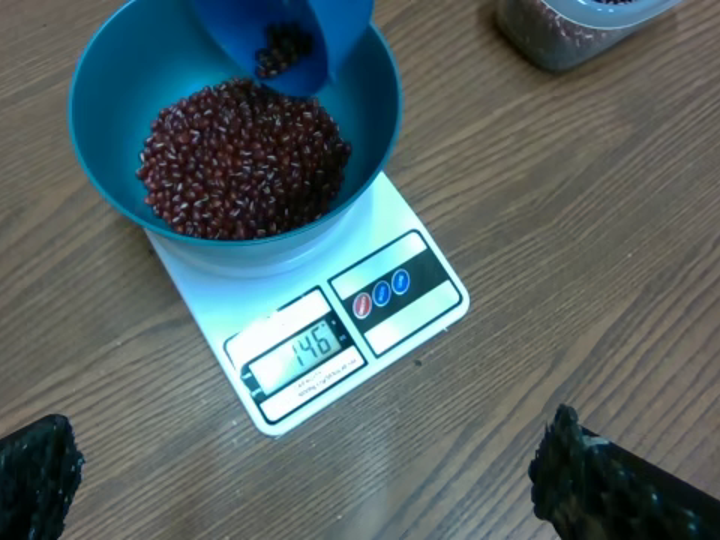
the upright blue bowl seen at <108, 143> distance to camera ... 10.0 inches
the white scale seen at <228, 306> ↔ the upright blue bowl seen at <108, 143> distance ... 4.5 inches
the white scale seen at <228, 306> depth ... 11.3 inches
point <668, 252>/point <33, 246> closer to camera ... point <33, 246>
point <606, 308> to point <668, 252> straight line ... 2.6 inches
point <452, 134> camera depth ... 14.5 inches
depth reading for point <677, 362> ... 12.9 inches
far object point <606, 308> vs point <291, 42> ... point <606, 308>
